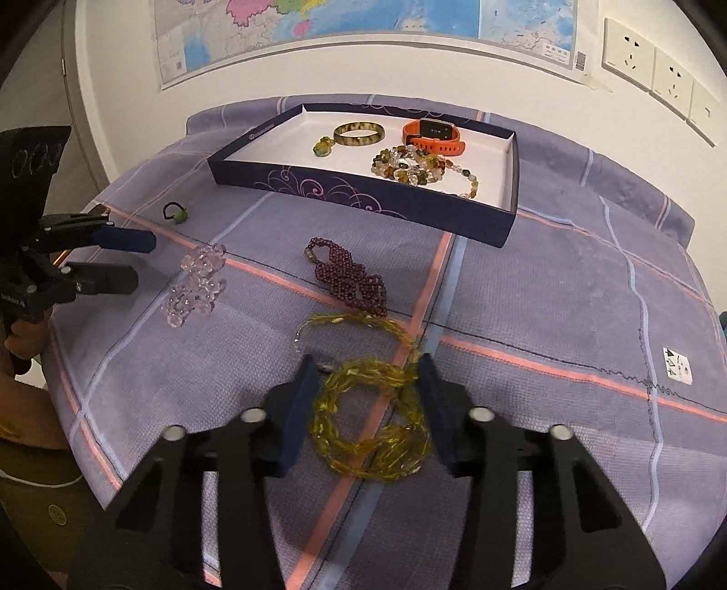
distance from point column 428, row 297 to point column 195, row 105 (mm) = 736
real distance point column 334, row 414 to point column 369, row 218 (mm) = 142
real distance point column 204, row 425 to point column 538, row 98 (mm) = 481
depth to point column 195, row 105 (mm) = 481
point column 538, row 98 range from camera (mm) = 258
